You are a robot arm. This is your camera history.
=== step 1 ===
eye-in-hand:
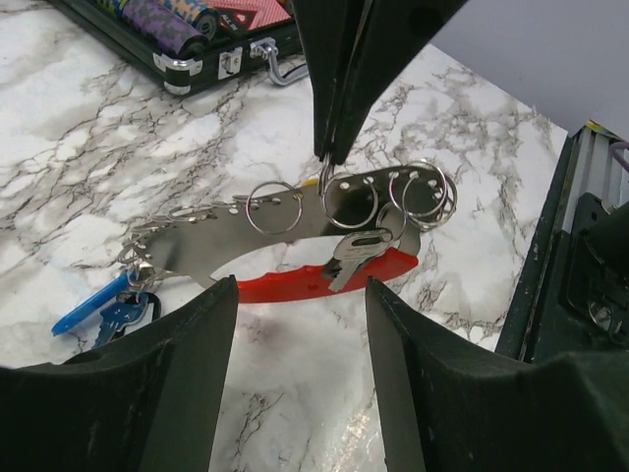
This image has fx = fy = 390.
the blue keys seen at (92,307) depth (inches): 8.0
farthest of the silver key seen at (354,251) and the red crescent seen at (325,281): red crescent
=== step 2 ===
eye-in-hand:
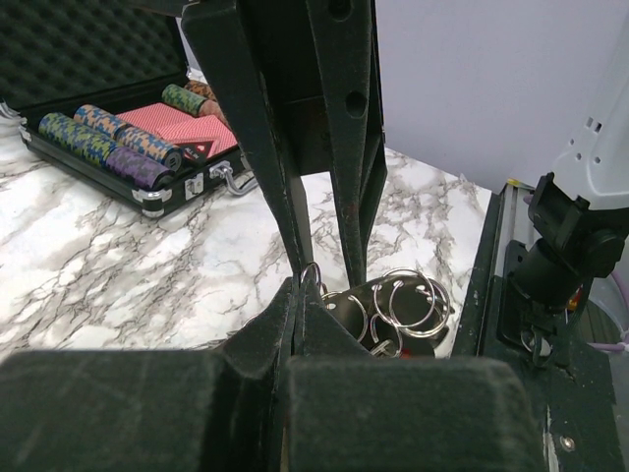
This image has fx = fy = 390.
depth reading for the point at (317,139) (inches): 7.3
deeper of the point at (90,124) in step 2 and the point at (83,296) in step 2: point at (90,124) in step 2
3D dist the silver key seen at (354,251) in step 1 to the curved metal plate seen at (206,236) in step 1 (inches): 2.7
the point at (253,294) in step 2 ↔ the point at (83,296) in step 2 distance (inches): 5.7
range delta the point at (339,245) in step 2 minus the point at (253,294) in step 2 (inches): 3.4
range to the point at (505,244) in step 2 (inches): 21.1
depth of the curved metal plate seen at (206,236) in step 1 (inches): 7.0
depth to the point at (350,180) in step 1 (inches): 6.1
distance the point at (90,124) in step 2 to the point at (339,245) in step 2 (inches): 13.2
